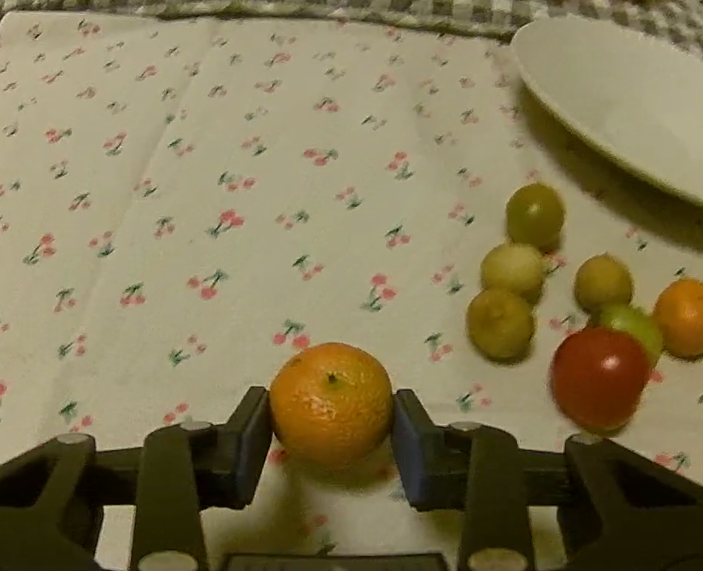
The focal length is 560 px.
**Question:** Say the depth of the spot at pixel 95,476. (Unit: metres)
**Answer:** 0.088 m

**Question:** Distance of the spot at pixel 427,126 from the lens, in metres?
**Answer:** 0.305 m

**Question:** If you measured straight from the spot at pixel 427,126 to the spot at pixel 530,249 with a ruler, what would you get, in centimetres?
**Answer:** 11.2 cm

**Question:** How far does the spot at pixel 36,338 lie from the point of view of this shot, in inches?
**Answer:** 7.9 in

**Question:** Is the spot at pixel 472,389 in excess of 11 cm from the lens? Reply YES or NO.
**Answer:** YES

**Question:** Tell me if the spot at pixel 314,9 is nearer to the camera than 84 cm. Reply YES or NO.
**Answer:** YES

